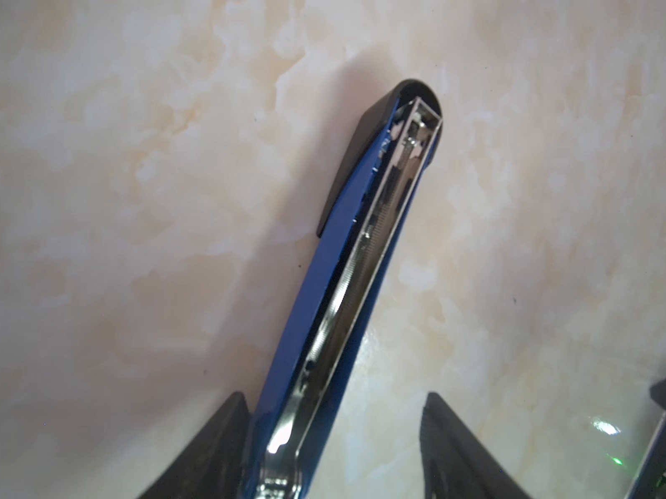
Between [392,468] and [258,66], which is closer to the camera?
[258,66]

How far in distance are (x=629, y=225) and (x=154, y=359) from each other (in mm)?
346

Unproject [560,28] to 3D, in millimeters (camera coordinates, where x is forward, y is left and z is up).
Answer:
(181, -149, 135)

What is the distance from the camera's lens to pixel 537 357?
0.630 feet

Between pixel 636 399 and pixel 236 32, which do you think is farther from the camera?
pixel 636 399

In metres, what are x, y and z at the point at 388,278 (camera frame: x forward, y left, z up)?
(0.137, -0.027, -0.013)

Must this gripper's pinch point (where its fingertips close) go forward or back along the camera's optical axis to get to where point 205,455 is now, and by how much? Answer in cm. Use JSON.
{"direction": "back", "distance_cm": 2.7}

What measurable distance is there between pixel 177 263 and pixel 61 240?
3.2 cm

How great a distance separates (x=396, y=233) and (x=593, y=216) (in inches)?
8.14

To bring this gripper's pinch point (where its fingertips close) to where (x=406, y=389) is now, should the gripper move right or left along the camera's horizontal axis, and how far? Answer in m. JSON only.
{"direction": "right", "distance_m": 0.039}

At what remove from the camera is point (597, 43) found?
0.653 feet

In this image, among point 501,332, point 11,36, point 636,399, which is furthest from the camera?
point 636,399

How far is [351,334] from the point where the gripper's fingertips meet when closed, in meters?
0.024

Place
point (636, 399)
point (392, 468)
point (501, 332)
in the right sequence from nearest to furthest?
point (392, 468), point (501, 332), point (636, 399)

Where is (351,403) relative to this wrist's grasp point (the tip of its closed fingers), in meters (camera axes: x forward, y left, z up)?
(0.039, -0.009, -0.018)

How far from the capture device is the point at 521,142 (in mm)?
172

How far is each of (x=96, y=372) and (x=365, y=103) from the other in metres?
0.140

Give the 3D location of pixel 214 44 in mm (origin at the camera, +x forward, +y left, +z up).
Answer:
(100, 42, 69)

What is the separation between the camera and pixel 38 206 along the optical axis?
8.4 centimetres

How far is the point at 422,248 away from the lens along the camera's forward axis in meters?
0.145

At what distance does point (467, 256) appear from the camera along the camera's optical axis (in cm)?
15.8

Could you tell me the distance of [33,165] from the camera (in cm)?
8.3

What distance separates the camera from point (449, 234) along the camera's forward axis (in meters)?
0.152

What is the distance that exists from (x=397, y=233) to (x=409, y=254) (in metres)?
0.044

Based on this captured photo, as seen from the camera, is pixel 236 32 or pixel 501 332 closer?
pixel 236 32

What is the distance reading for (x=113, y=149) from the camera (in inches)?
3.55

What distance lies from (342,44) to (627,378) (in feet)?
1.138
